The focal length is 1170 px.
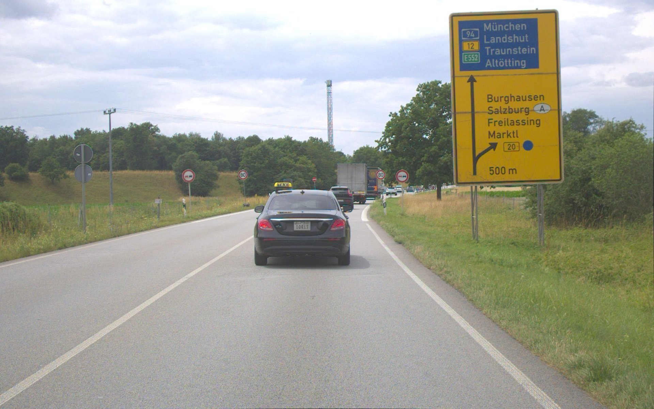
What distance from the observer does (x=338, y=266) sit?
74.2 feet

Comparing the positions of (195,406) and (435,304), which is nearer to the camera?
(195,406)

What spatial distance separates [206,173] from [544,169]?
3677cm

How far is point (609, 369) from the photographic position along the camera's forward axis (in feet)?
28.4

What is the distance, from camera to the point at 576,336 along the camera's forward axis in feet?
35.7

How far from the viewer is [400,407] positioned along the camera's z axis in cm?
817

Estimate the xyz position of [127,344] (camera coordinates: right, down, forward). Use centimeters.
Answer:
(-193, 140, 1141)

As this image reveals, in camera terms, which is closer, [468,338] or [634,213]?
[468,338]

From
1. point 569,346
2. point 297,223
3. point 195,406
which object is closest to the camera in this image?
point 195,406

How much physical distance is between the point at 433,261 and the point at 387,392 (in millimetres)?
14463

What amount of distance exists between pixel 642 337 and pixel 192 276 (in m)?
9.91

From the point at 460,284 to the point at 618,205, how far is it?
65.3 ft

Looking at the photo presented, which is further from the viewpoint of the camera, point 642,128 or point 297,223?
point 642,128

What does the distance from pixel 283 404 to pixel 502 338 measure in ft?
13.6

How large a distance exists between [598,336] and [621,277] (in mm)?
8667

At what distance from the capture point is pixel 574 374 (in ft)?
30.4

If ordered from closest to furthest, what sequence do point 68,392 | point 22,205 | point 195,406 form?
point 195,406 → point 68,392 → point 22,205

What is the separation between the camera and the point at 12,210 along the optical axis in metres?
40.6

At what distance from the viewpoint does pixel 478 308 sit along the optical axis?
1475 cm

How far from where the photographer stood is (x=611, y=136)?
40.4 meters

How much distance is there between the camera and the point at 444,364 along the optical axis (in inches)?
403

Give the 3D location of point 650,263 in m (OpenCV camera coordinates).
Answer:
(6.33, 1.23, 22.68)

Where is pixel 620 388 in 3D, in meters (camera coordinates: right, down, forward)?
(2.14, 1.35, 8.44)
